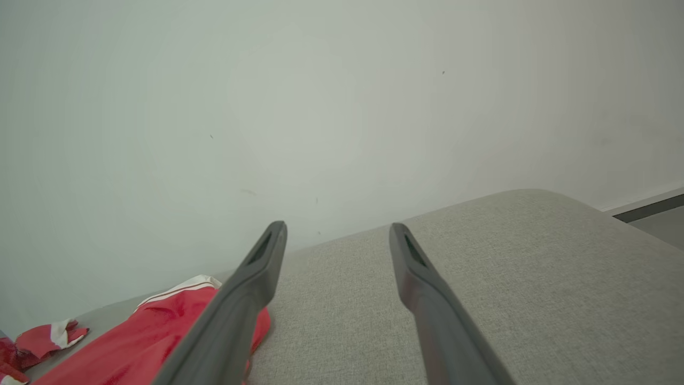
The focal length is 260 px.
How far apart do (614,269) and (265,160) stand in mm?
637

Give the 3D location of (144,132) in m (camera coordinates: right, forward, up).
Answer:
(-0.489, 0.645, 0.193)

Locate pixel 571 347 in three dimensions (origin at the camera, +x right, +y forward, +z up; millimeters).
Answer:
(164, 180, -98)

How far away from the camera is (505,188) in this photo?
651mm

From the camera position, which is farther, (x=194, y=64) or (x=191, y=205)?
(x=191, y=205)

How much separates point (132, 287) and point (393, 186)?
2.920 feet

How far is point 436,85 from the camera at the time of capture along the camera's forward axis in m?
0.571

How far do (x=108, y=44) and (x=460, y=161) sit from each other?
2.804 feet

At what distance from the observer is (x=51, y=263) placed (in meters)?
0.822

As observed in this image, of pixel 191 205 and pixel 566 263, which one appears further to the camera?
pixel 191 205

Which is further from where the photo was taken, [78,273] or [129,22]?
[78,273]

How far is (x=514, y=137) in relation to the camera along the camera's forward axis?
0.602 metres

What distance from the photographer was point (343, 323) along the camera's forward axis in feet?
0.870

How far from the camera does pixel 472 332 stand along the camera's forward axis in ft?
0.208

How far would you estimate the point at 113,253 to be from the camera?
0.790m

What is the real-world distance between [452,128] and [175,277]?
0.893 metres

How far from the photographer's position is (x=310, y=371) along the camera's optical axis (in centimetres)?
23.0
